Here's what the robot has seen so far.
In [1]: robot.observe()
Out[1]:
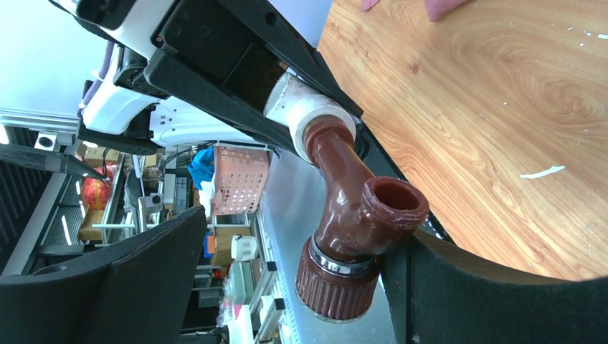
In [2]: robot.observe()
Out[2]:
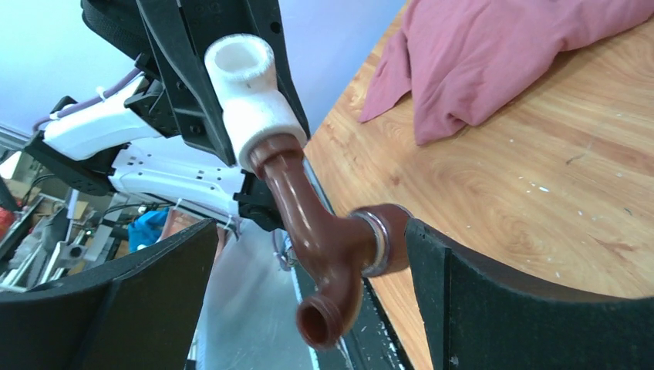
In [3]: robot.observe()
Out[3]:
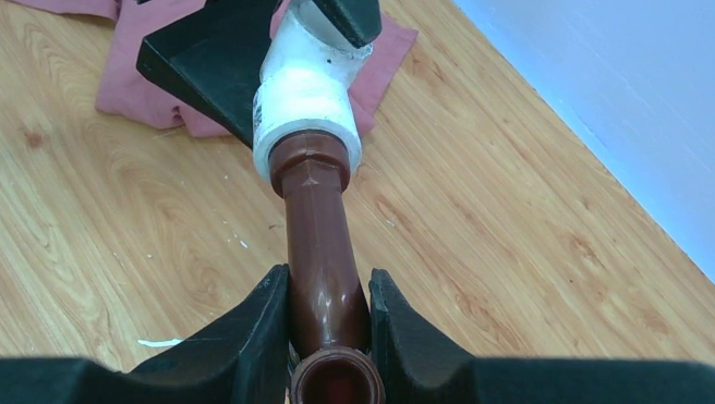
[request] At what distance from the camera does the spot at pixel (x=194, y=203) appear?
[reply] 41.9 centimetres
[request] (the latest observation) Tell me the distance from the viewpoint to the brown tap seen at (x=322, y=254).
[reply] 12.9 centimetres
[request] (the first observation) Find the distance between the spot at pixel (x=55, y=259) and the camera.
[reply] 412.2 centimetres
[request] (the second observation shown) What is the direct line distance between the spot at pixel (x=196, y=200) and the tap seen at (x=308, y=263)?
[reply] 42.8 centimetres
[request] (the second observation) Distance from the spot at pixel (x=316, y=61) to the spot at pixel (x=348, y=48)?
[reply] 7.7 centimetres
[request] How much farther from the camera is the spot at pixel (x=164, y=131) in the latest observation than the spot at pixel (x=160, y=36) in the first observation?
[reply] 25.2 centimetres
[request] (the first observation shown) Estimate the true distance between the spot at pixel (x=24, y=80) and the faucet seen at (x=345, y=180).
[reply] 85.8 centimetres
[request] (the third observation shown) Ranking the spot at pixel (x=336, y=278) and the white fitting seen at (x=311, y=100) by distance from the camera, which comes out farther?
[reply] The white fitting seen at (x=311, y=100)
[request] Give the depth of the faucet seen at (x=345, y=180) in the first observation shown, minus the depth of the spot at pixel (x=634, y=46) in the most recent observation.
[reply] -46.8 centimetres
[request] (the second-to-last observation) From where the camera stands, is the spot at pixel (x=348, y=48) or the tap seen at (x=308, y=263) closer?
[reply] The tap seen at (x=308, y=263)
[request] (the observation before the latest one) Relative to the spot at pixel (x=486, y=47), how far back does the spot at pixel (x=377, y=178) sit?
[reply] 11.3 centimetres
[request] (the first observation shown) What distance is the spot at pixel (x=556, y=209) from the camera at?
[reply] 24.1 centimetres
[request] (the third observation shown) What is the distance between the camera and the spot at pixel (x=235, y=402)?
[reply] 7.2 centimetres
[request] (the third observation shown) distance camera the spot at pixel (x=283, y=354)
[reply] 11.9 centimetres
